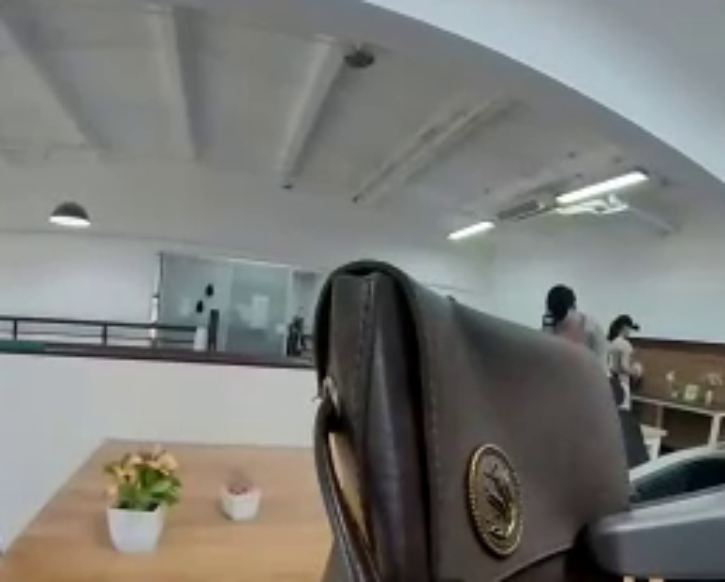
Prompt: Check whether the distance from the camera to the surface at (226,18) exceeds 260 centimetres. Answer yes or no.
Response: Yes.

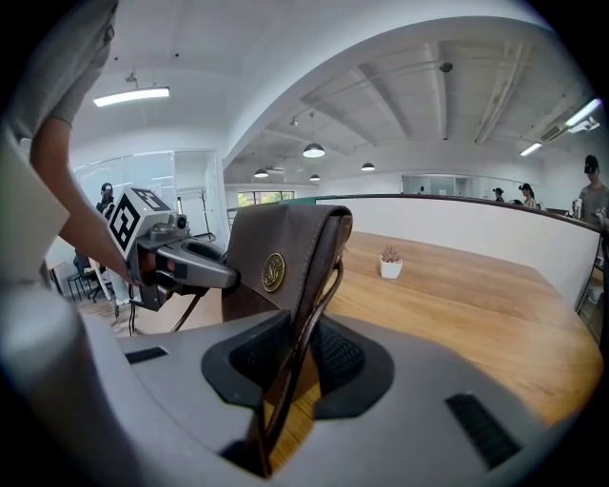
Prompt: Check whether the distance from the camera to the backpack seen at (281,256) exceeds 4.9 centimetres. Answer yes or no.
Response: Yes.

